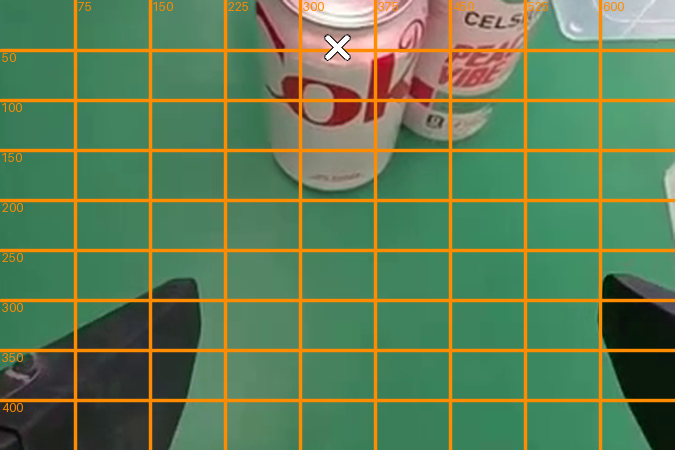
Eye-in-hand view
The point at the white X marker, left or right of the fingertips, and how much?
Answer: left by 2 centimeters
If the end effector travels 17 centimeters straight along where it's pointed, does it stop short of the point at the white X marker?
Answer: no
